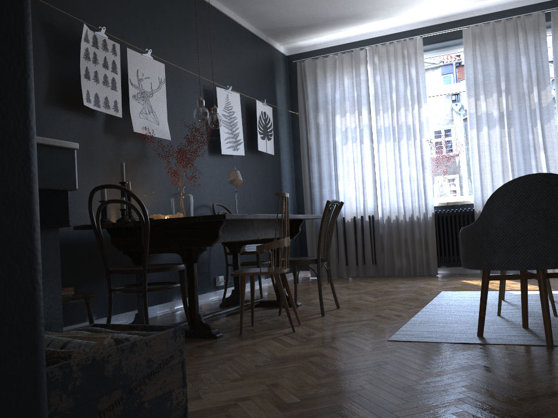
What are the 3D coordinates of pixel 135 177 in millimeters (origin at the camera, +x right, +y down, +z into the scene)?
(-1121, -245, 4120)

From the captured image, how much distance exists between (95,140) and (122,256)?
2.85 feet

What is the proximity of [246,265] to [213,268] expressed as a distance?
484 mm

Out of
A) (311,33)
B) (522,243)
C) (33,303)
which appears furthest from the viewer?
(311,33)

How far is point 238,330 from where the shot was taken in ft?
10.9

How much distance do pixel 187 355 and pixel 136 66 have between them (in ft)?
7.86

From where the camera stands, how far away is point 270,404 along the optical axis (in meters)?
1.85

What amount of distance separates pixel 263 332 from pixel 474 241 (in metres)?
1.34

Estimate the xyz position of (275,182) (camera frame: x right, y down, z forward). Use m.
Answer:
(-0.04, -0.33, 6.44)

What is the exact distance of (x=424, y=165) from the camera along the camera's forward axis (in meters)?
6.02

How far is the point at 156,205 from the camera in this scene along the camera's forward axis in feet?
14.2

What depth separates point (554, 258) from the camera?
2.46m

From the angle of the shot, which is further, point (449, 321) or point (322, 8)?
point (322, 8)

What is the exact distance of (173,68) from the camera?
4682 mm

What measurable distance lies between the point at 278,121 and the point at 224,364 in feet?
15.0

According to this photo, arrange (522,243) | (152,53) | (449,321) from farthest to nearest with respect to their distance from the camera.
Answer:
(152,53) → (449,321) → (522,243)

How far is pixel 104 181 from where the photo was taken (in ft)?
12.5

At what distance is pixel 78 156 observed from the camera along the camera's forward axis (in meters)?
3.62

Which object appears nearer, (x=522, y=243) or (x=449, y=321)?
(x=522, y=243)

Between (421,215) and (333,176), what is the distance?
1.20m

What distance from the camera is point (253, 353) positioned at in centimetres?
266

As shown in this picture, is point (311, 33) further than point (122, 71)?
Yes

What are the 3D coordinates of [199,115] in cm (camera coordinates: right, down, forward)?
(-56, -67, 375)
